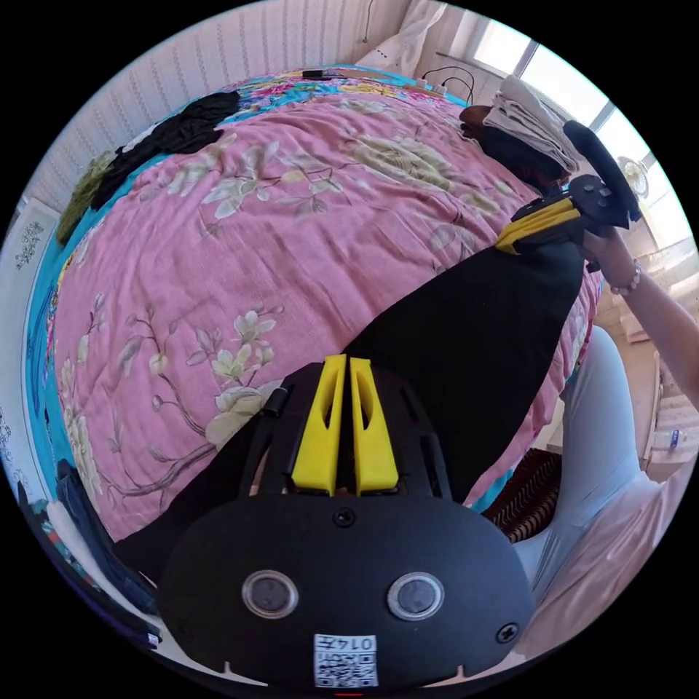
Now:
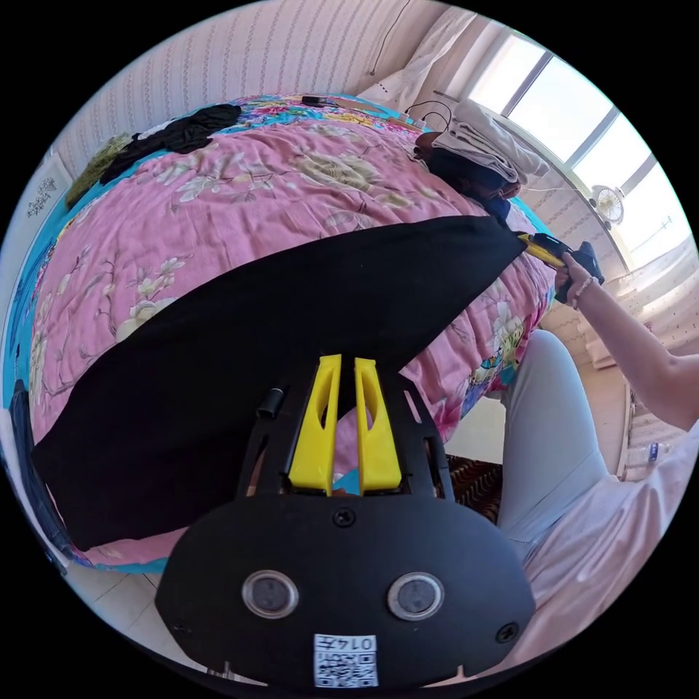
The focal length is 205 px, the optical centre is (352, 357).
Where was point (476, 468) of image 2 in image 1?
[535, 457]
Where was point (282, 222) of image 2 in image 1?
[380, 244]
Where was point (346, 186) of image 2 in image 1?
[424, 184]
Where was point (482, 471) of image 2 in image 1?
[541, 460]
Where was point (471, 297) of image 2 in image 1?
[561, 322]
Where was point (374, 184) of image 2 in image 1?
[452, 180]
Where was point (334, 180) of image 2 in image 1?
[407, 174]
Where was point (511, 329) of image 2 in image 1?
[580, 338]
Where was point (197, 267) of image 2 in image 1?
[302, 331]
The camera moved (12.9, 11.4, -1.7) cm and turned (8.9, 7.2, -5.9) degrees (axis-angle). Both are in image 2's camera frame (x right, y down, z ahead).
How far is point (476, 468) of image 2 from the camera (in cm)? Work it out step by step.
Same point in image 1: (535, 457)
Lens distortion: too large to triangulate
Depth ≈ 45.6 cm
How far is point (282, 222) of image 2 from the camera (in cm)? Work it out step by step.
Same point in image 1: (380, 244)
Lens distortion: too large to triangulate
Depth ≈ 27.4 cm
